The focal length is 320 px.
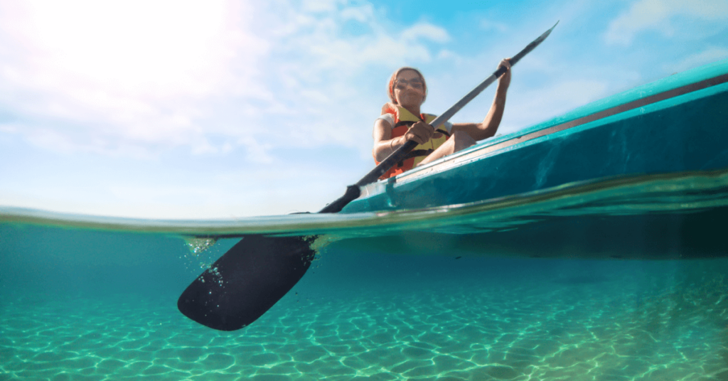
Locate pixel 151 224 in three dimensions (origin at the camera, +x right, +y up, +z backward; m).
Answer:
(-3.54, -0.58, -5.36)

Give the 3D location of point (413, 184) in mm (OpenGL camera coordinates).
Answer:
(523, 64, -3400)

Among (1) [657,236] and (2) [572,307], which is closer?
(1) [657,236]

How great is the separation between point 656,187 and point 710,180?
0.34 metres

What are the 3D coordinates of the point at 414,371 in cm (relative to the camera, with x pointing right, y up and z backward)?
(71, -255, -453)

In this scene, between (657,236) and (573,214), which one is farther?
(657,236)

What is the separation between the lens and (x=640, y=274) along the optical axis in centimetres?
2233

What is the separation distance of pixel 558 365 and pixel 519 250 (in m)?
2.83

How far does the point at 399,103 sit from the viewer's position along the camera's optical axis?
4574 mm

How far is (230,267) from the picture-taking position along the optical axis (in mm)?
4086

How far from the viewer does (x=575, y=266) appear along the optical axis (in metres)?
17.5

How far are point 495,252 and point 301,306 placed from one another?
805 cm

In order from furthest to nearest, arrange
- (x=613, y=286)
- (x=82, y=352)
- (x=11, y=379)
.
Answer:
(x=613, y=286)
(x=82, y=352)
(x=11, y=379)

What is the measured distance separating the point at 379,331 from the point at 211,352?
3.33 metres

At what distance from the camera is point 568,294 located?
44.9 ft

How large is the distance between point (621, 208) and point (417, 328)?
496cm

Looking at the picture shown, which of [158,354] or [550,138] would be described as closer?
[550,138]

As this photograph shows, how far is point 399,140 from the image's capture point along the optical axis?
3.87m

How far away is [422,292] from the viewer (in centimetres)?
1582

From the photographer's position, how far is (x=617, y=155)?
2.29 m

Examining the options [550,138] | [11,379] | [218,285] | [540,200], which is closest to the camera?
[550,138]

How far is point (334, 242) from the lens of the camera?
7633 millimetres

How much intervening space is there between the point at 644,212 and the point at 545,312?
6440 millimetres
